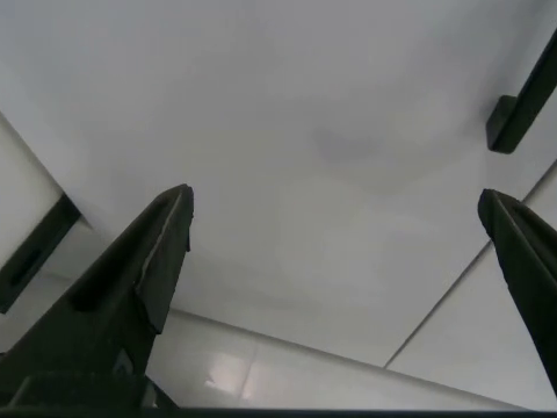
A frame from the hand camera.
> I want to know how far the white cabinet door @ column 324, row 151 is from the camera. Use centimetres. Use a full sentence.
The camera is separated from the white cabinet door @ column 324, row 151 by 22.8 centimetres.
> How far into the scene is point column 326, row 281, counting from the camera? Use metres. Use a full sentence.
The depth of point column 326, row 281 is 0.344 metres.
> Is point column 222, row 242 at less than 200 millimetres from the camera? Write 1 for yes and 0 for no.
0
